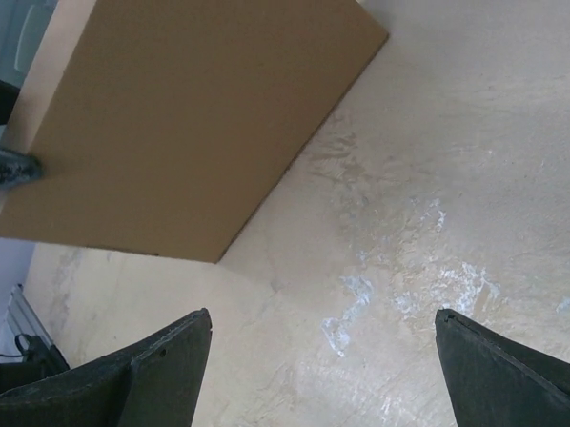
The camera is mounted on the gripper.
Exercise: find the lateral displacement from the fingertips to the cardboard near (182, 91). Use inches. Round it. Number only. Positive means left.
4

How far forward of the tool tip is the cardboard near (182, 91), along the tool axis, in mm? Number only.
167

